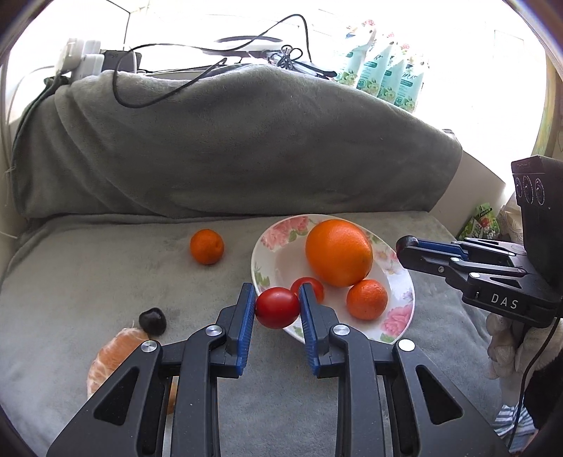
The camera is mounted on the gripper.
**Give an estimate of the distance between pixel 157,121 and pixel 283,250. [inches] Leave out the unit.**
7.5

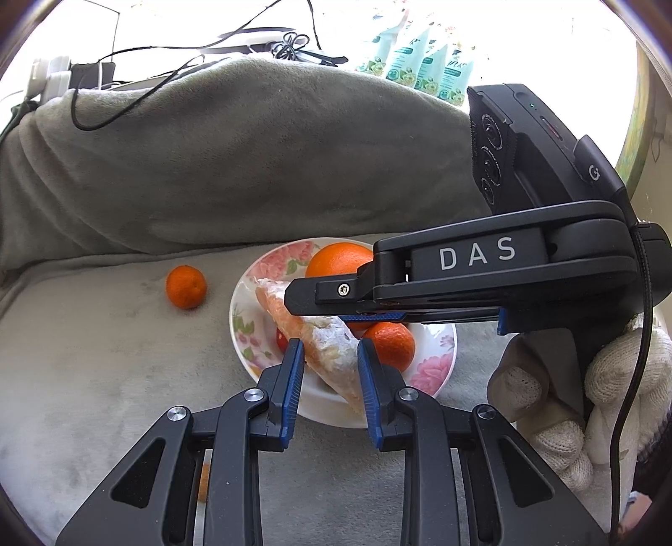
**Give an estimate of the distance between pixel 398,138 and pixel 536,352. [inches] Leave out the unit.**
9.9

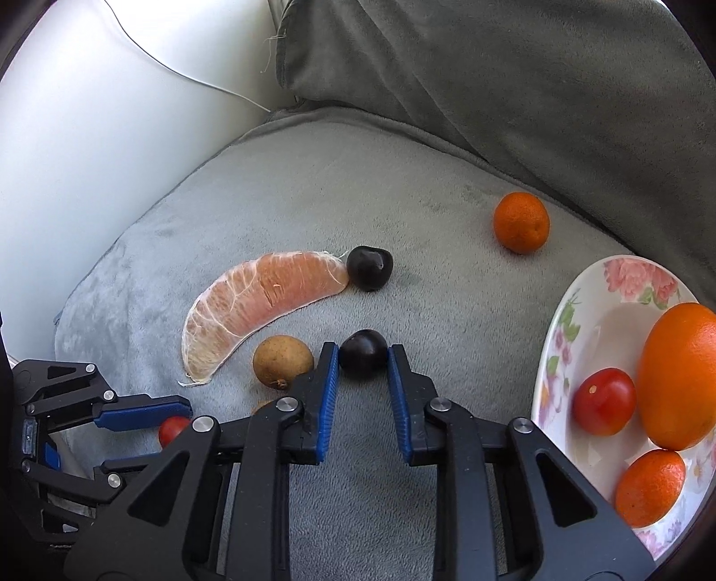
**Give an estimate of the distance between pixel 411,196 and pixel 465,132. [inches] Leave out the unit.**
3.4

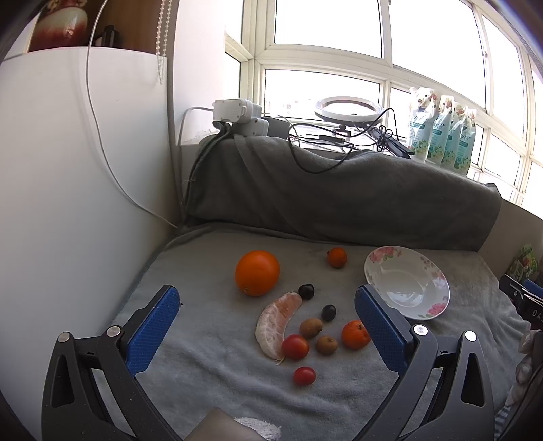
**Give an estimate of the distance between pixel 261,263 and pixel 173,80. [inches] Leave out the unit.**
15.5

